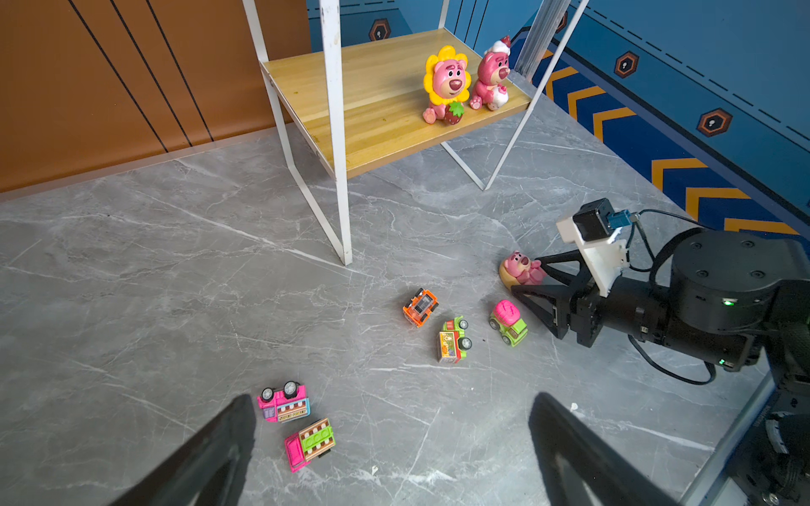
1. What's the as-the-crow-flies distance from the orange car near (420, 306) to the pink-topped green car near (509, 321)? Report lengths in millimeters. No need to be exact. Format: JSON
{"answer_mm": 114}
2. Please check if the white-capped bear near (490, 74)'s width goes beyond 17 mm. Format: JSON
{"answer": true}
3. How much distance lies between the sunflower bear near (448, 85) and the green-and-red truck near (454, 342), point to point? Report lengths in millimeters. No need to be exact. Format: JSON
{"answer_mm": 268}
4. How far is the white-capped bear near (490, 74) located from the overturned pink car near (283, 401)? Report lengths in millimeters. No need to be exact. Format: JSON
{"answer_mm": 397}
